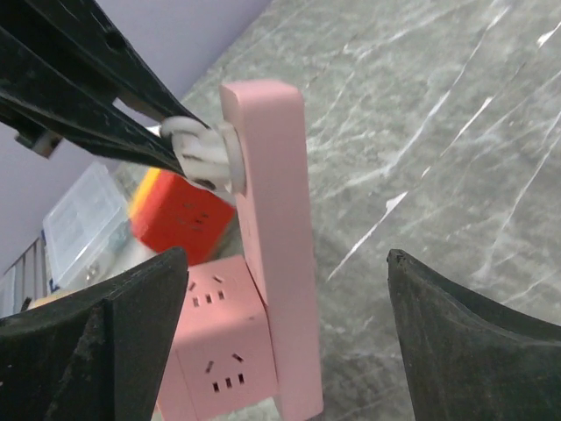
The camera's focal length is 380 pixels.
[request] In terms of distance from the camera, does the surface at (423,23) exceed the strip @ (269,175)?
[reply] Yes
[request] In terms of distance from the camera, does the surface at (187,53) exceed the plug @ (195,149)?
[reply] Yes
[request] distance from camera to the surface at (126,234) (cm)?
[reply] 52.9
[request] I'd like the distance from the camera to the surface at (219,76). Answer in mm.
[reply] 649
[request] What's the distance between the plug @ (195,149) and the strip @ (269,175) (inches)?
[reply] 1.3
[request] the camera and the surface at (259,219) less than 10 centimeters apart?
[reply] No
